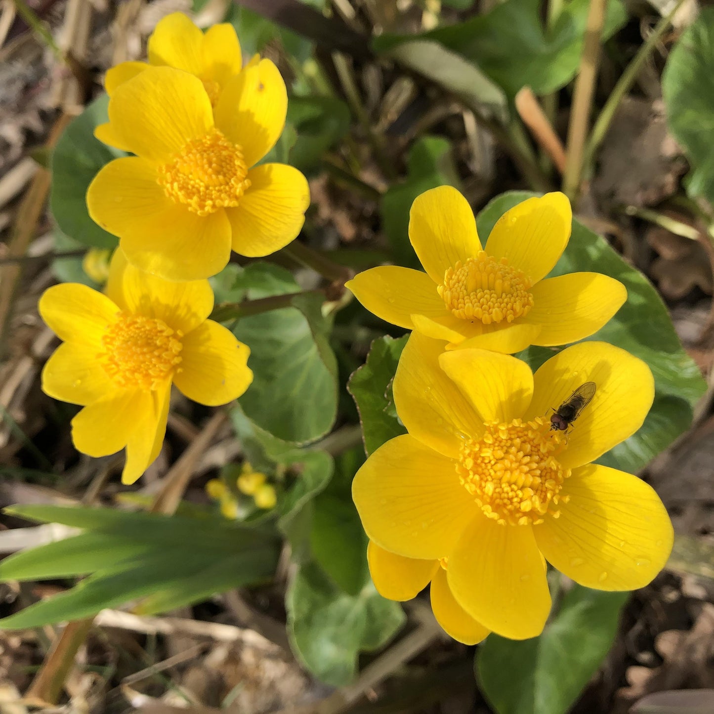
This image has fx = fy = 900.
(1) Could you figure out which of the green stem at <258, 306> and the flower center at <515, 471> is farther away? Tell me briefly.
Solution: My answer is the green stem.
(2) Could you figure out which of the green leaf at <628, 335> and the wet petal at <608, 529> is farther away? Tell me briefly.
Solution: My answer is the green leaf.
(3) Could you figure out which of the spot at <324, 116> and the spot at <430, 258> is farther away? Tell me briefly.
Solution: My answer is the spot at <324, 116>.
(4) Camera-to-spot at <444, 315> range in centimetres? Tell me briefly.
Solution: About 12.2 centimetres from the camera.
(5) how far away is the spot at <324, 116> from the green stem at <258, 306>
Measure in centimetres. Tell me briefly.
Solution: approx 5.6 centimetres
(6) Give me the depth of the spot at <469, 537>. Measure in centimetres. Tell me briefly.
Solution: Depth: 11.5 centimetres.
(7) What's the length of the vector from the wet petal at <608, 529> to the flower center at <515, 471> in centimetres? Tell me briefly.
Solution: About 1.5 centimetres apart.
